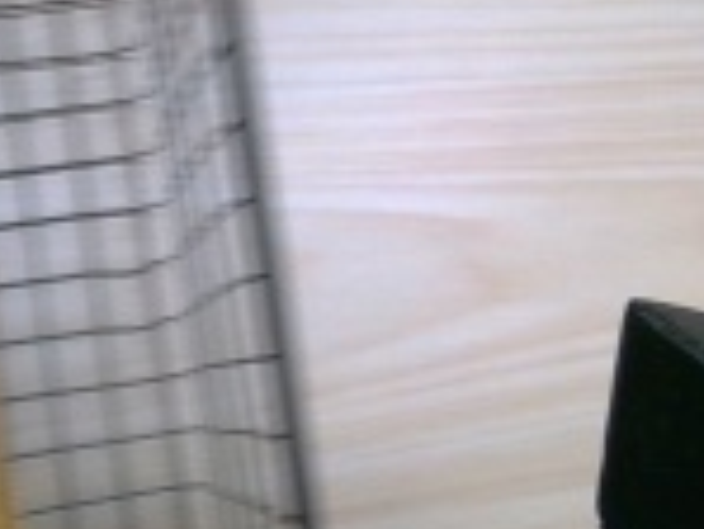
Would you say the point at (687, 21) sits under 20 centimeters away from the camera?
No
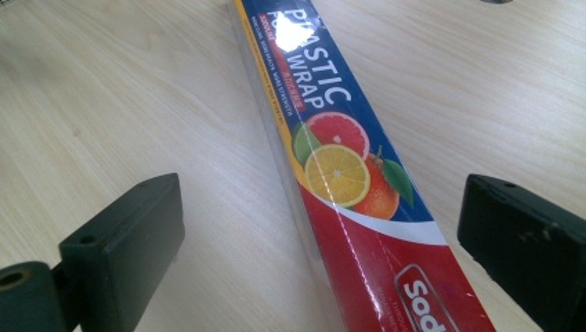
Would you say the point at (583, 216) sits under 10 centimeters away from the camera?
No
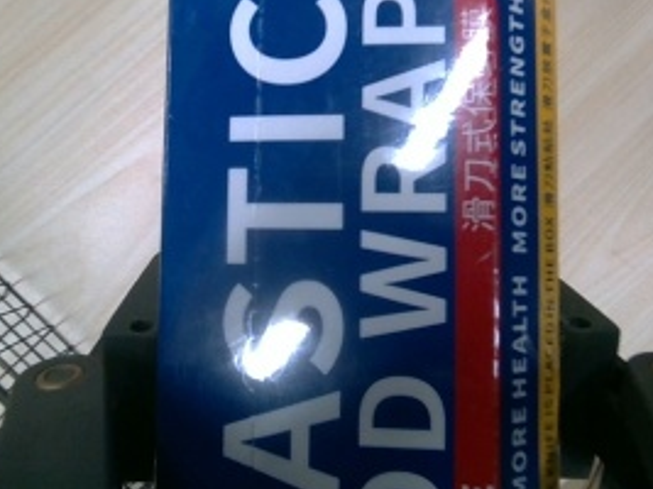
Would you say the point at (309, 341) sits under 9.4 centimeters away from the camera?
Yes
